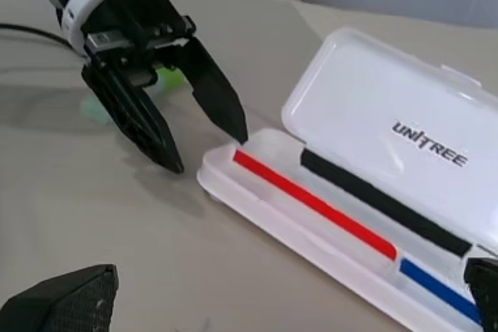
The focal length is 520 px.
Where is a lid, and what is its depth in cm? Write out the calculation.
Location: (489, 170)
Endpoints: (404, 202), (472, 80)
Span in pixels = sqrt((472 - 404)^2 + (202 - 80)^2) = 140 px
True span: about 9.3 cm
Depth = focal length * true span / span in pixels = 520 * 9.3 / 140 = 34.5 cm
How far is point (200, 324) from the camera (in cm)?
25.3
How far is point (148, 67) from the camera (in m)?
0.334
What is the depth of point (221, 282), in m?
0.277
